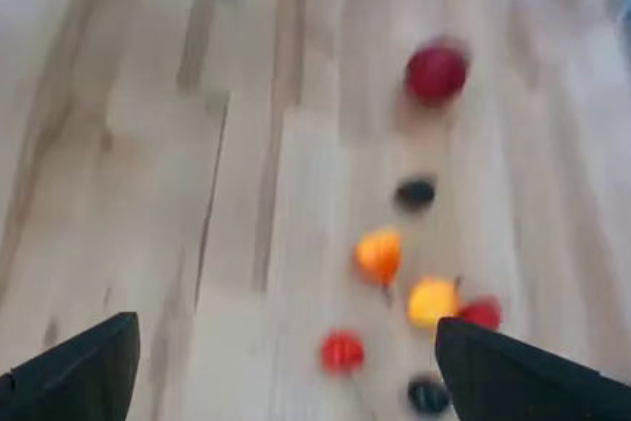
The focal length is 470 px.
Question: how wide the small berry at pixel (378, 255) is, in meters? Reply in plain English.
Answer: Measured across, the small berry at pixel (378, 255) comes to 0.029m.

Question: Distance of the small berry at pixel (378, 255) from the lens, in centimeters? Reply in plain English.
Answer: The distance from the camera to the small berry at pixel (378, 255) is 29.9cm.

